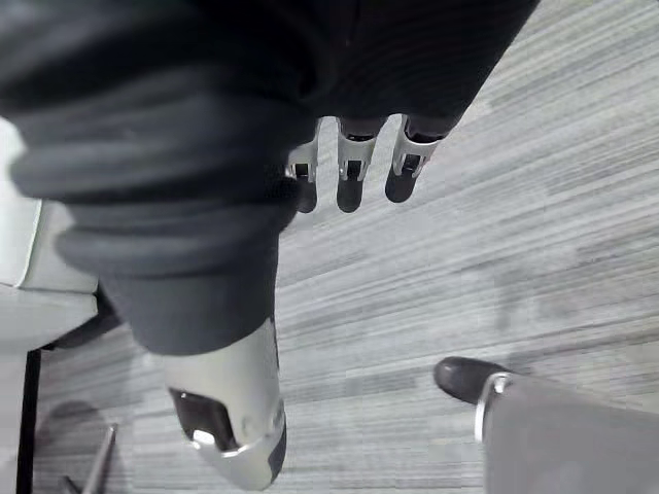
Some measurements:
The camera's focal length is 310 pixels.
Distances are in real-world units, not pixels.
The spot at pixel (585, 58) from the spot at pixel (295, 356), distance? Tell me briefly.
About 75.6 cm.
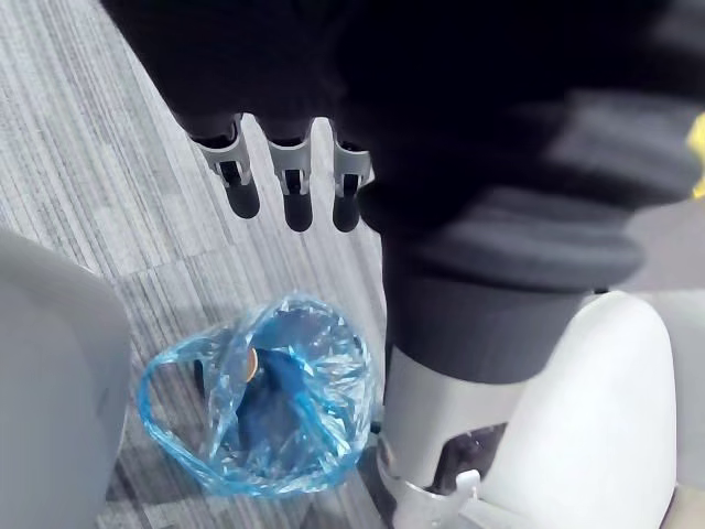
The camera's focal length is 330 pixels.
The spot at pixel (76, 316) from the spot at pixel (451, 443), distance? Tell me briefly.
About 22.3 cm.
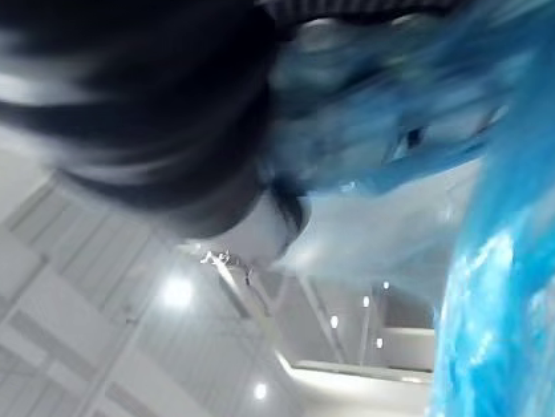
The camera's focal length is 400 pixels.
The spot at pixel (549, 170) from the spot at pixel (511, 179), distance? Tell me briefly.
About 1.0 cm.
